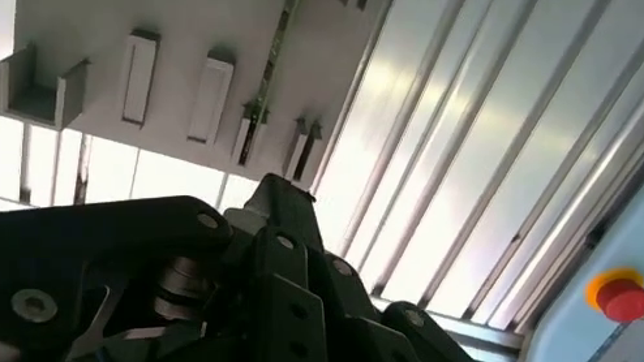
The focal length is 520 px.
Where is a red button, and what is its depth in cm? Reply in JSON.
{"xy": [623, 301], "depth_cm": 33.7}
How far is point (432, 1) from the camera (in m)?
0.297
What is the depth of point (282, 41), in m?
0.305
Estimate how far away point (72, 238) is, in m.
0.090
